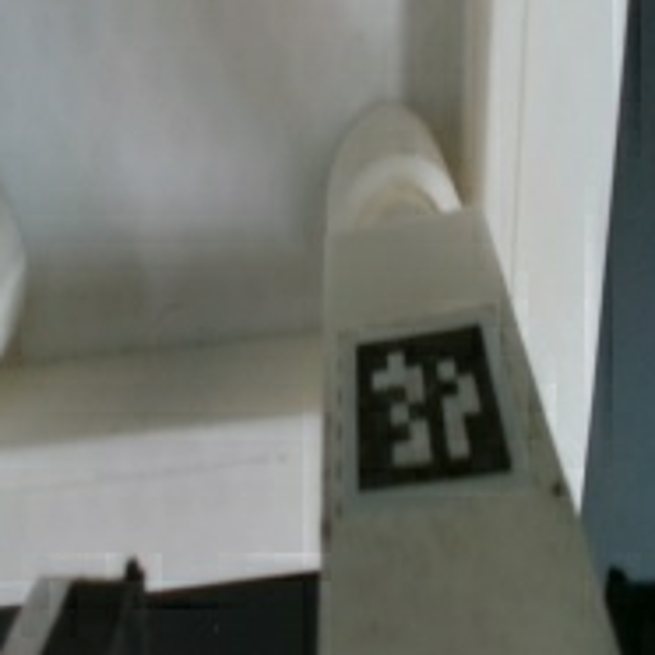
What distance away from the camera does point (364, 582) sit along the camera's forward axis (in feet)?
0.223

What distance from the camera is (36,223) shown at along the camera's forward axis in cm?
15.6

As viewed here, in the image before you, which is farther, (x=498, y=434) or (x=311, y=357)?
(x=311, y=357)

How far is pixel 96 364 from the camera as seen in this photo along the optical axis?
0.162 meters

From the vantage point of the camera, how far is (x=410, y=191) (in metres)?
0.127

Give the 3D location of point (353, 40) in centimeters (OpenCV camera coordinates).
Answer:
(0.7, -4.2, 14.4)

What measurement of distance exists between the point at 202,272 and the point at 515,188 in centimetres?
8.6

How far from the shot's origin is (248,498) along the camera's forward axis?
0.149 meters

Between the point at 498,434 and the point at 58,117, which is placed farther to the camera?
the point at 58,117

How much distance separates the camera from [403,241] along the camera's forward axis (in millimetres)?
108

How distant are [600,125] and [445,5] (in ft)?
0.137

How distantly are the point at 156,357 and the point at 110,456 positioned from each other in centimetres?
2.2

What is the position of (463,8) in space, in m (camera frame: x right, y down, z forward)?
(0.035, -0.046, 0.141)

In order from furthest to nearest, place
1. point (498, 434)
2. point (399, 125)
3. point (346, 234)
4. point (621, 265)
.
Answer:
point (621, 265) → point (399, 125) → point (346, 234) → point (498, 434)

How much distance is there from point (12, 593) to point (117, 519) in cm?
3.4

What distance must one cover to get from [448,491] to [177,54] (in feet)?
0.340

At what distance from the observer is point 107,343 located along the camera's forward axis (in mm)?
164

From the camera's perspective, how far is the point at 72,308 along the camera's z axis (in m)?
0.162

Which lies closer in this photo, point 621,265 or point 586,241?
point 586,241

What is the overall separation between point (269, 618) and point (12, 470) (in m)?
0.084

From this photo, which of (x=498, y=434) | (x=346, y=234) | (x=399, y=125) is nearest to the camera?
(x=498, y=434)

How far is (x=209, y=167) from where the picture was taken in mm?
152

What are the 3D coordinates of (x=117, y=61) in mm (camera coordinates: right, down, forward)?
(-54, -39, 145)
